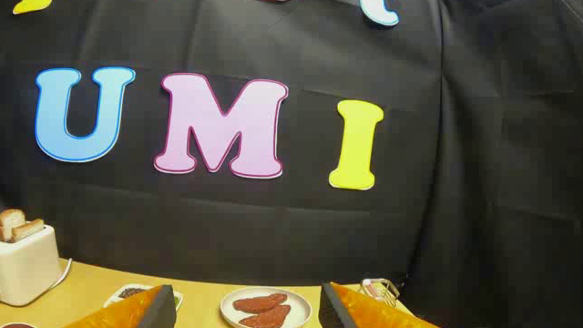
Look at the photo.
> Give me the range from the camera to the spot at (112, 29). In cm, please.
approx. 68.6 centimetres
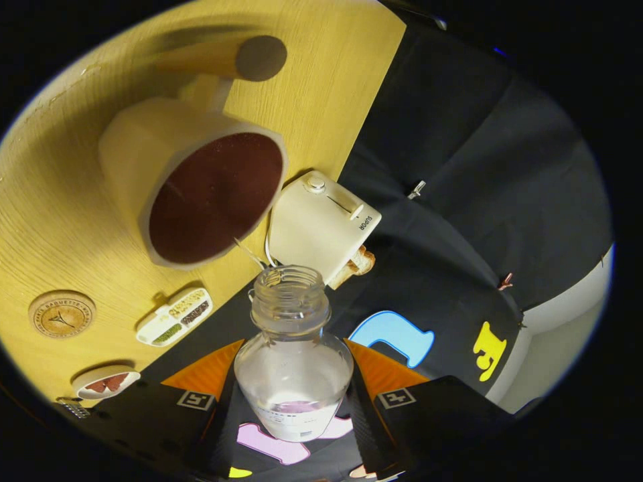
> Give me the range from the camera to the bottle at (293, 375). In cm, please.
approx. 8.4 centimetres
